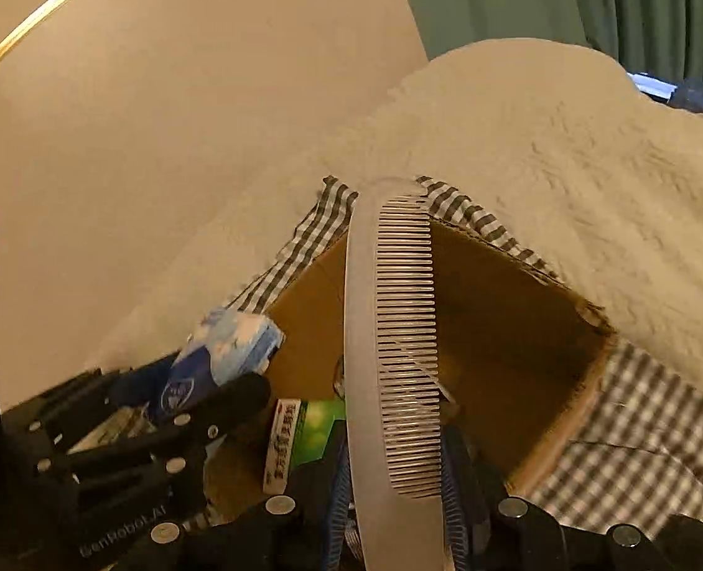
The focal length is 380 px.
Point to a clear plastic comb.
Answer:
(389, 352)

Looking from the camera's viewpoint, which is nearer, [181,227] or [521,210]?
[521,210]

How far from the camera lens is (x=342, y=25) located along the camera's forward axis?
1.735 ft

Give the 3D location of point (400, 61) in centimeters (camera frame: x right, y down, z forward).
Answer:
(8.0, -42.0, 61.7)

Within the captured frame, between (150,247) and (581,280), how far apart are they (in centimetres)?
56.3

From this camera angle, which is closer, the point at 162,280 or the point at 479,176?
the point at 479,176

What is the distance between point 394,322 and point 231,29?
54.7 centimetres

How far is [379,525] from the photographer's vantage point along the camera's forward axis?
97 mm

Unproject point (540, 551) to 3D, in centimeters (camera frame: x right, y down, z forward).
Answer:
(3.6, 5.1, 5.3)

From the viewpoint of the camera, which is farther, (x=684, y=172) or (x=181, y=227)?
(x=181, y=227)

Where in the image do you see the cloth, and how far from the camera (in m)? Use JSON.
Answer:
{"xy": [675, 477], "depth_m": 0.193}

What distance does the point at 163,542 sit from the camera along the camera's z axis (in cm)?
6.0

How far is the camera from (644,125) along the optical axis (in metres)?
0.371

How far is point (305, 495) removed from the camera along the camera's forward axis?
79mm

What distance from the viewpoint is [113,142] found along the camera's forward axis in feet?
1.389

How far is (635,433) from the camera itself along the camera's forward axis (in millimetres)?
234

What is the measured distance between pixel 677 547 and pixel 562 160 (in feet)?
1.406

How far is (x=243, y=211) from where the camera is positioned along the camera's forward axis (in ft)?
1.677

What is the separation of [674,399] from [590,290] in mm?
133
